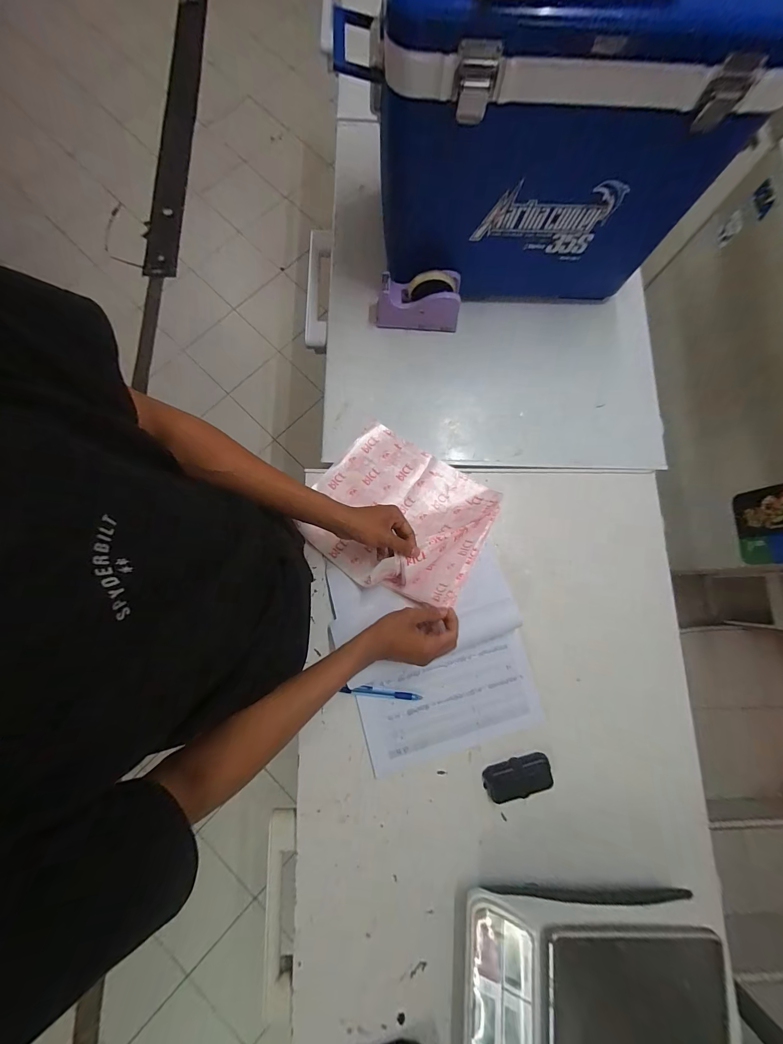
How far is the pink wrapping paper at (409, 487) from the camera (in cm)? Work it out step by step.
Edges: (321, 477), (472, 567)
True size ≈ 30.3 cm
Apparent size = sqrt((472 - 321)^2 + (567 - 477)^2) = 176 px
Focal length ≈ 360 px
Depth = focal length * true size / apparent size = 360 * 30.3 / 176 = 62.0 cm
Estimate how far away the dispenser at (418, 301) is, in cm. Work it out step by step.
Edges: (377, 301), (461, 301)
True size ≈ 16.0 cm
Apparent size = 461 - 377 = 84 px
Depth = focal length * true size / apparent size = 360 * 16.0 / 84 = 68.6 cm
